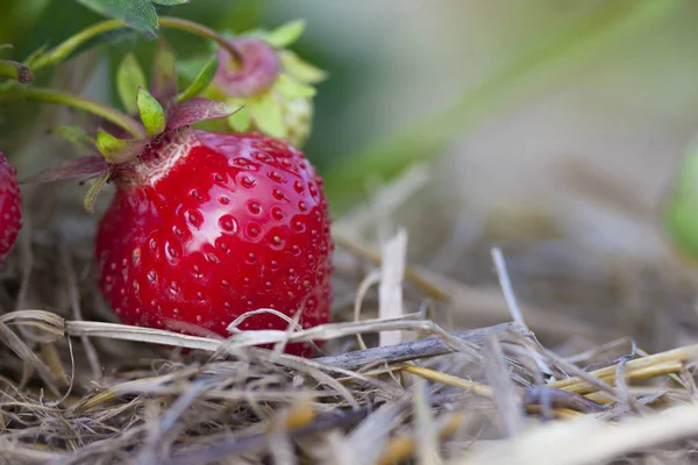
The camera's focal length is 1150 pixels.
1. Edge to edge, how wide is the ripe red strawberry at <216, 235>, in centimetres?
3.3cm
2. How far back from the lens is the strawberry stem at <113, 26>, in centimetres?
17.3cm
